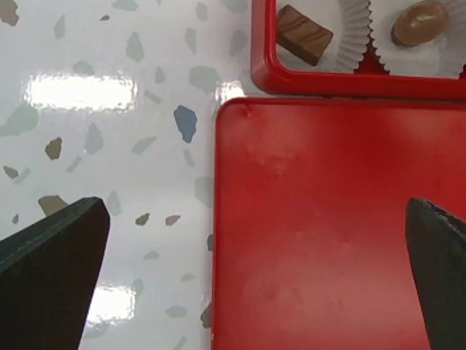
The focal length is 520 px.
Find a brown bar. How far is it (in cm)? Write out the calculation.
Pixel: (302, 35)
Opposite edges: (290, 51), (310, 18)
Span in the image = √((310 − 290)² + (51 − 18)²) = 39 px
Physical span ≈ 2.2 cm
Distance = focal length × physical span / span in the image = 520 × 2.2 / 39 = 29.3 cm
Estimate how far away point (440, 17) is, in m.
0.308
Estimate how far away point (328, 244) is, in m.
0.312
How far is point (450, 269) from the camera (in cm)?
11.0
